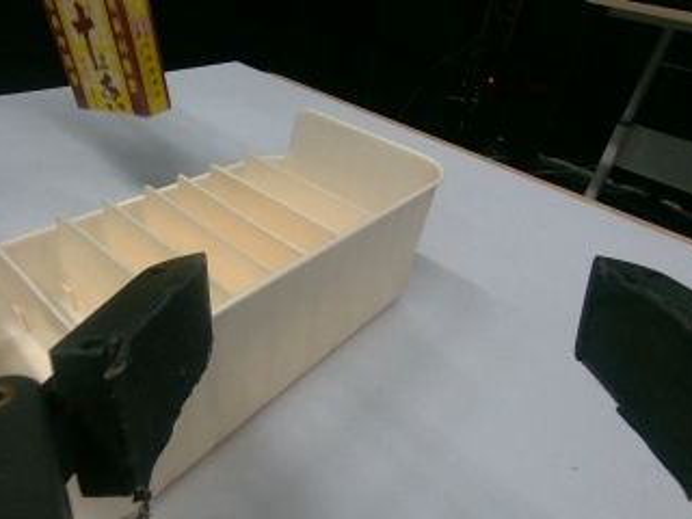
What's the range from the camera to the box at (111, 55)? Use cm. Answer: 29
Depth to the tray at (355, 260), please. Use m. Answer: 0.22
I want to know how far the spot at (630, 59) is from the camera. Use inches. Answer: 65
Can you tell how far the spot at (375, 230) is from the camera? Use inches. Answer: 8
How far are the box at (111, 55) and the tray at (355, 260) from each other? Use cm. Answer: 21
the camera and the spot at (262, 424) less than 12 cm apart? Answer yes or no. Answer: no
